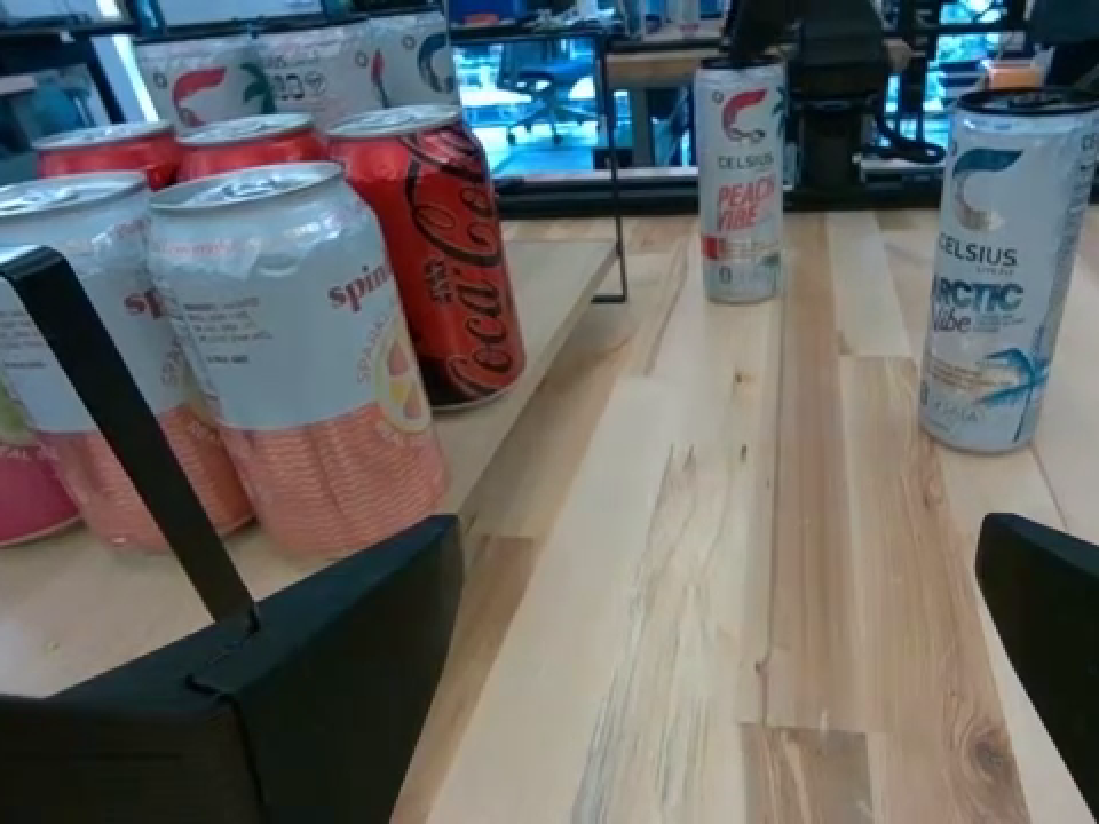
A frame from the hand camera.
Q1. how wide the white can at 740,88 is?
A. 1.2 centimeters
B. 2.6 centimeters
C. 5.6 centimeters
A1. C. 5.6 centimeters

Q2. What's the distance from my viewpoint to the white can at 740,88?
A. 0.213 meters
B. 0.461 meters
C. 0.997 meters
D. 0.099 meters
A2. B. 0.461 meters

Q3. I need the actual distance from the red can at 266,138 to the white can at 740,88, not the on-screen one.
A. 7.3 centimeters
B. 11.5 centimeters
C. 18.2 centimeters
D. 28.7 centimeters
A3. D. 28.7 centimeters

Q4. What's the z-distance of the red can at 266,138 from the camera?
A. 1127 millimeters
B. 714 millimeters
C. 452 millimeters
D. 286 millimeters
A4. D. 286 millimeters

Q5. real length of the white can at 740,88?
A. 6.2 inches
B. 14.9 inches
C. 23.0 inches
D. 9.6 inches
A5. A. 6.2 inches

